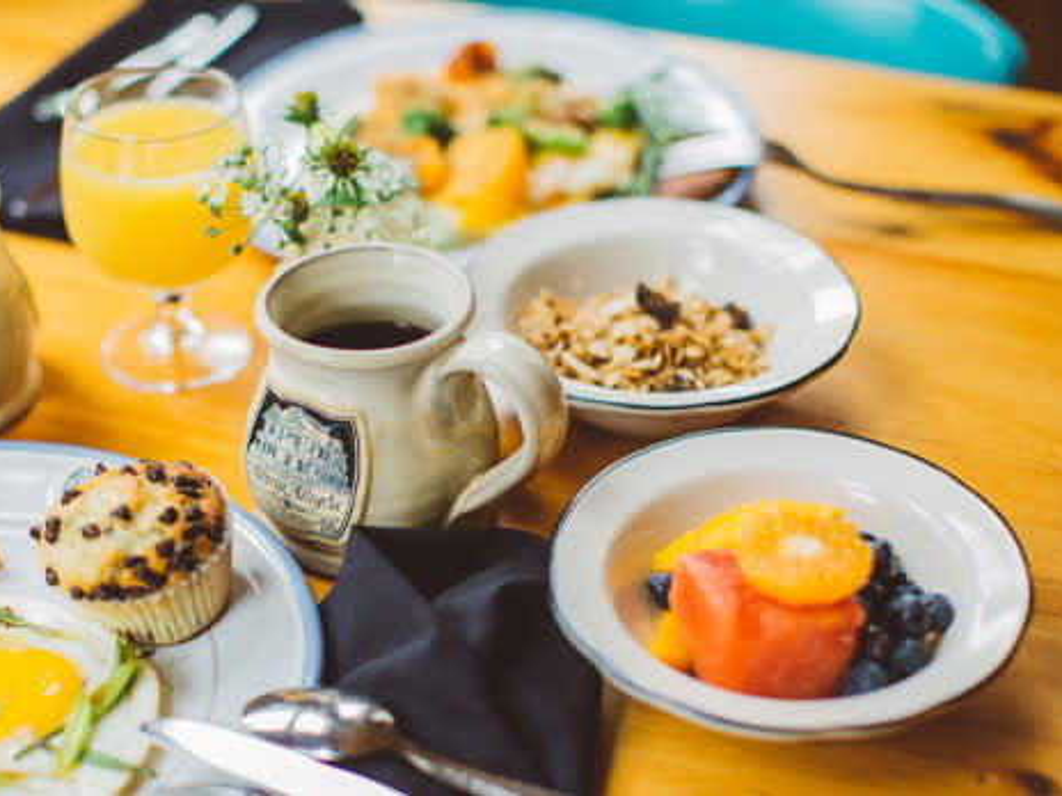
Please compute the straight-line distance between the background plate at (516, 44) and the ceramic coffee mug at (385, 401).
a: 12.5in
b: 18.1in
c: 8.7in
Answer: b
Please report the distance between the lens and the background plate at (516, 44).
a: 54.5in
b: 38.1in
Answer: b
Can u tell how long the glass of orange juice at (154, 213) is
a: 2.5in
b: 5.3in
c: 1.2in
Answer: b
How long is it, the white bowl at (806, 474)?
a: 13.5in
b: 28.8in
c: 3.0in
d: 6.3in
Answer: d
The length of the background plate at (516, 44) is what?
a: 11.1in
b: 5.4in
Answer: a
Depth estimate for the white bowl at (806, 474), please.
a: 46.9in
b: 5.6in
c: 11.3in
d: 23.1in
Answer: d
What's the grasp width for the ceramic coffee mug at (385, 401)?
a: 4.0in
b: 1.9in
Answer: a
